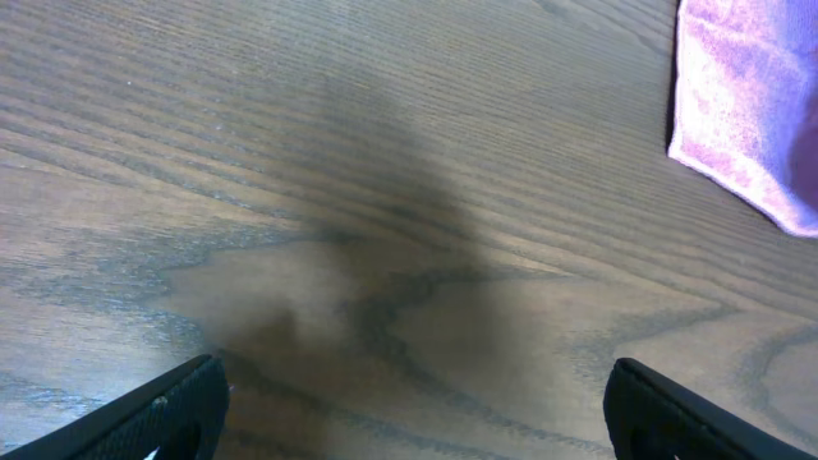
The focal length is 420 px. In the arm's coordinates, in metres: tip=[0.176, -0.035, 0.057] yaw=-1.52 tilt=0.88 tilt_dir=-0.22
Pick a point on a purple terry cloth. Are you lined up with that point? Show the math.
Purple terry cloth: at (745, 128)
Where the gripper would land, going straight down: (351, 383)
Error right in the picture ≈ 0.269 m
Error up in the picture ≈ 0.175 m
Picture right, in the arm's axes = (cos(yaw), sin(yaw)) = (cos(-1.52), sin(-1.52)) = (0.051, -0.999)
Picture up, in the arm's axes = (-sin(yaw), cos(yaw)) = (0.999, 0.051)
Move = error right × picture right + error up × picture up = 0.269 × (0.051, -0.999) + 0.175 × (0.999, 0.051) = (0.189, -0.260) m
New position = tip + move = (0.176, -0.035) + (0.189, -0.260) = (0.365, -0.295) m
Distance to move = √(0.189² + (-0.260)²) = 0.321 m
Lined up (within 0.02 m)? 0.321 ≥ 0.02, so no
